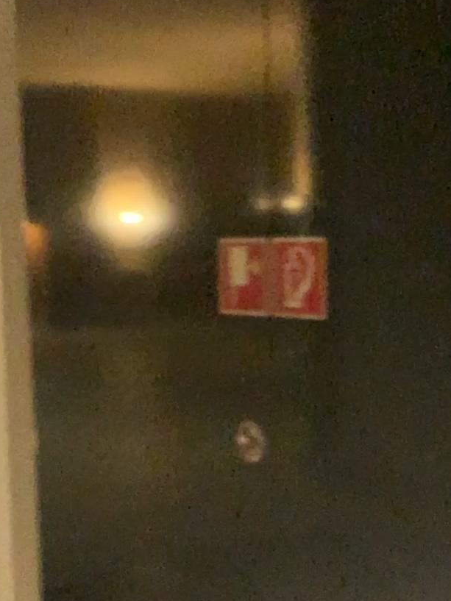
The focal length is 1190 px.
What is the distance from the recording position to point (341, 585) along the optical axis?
221 cm

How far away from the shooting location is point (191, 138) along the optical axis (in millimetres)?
2489

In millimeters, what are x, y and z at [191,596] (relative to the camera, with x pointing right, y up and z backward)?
(-75, -658, -2603)

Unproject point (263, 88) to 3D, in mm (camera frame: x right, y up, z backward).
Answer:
(71, 398, -2284)

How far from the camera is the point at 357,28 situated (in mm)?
2105

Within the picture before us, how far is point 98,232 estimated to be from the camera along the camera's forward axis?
2.88 metres

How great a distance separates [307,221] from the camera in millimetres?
2265

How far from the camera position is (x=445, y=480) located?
200 cm

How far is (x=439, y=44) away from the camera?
1947 millimetres

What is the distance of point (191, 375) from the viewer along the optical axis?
8.42 feet

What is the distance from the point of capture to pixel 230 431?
8.04ft
